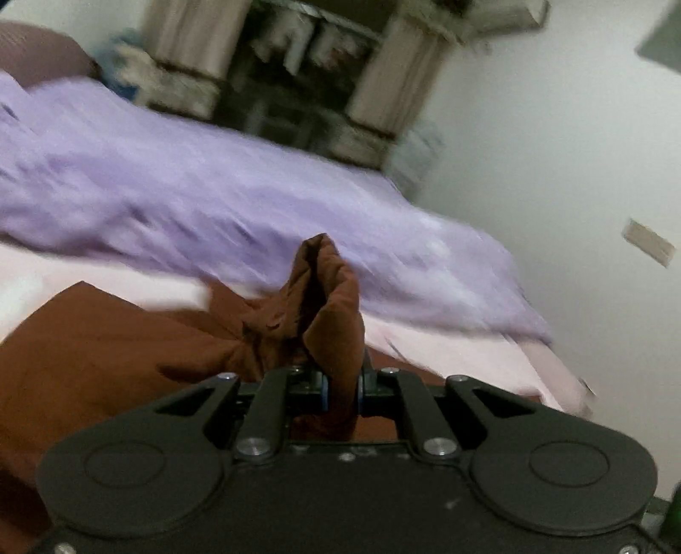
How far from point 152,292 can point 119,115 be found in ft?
4.11

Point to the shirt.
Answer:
[328, 307]

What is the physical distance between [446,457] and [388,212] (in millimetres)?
754

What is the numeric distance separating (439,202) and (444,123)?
0.67 meters

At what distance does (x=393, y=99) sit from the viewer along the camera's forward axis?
220.5 cm

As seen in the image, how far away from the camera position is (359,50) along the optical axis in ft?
8.03

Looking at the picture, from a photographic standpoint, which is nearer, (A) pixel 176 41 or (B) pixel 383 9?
(A) pixel 176 41

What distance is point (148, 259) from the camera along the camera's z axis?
382 mm

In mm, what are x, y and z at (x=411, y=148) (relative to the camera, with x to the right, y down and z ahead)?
(475, -994, 2286)

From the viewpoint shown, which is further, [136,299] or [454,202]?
[454,202]

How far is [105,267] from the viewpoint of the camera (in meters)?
0.35

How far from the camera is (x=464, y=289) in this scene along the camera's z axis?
26.58 inches

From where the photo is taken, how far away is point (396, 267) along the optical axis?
1.846ft

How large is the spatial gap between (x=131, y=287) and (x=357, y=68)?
118.16 inches

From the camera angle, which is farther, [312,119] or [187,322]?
[312,119]

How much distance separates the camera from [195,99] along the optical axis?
1742 mm

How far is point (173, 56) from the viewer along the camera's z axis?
59.35 inches

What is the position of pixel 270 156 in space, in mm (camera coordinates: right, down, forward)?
(-337, -516, 1263)
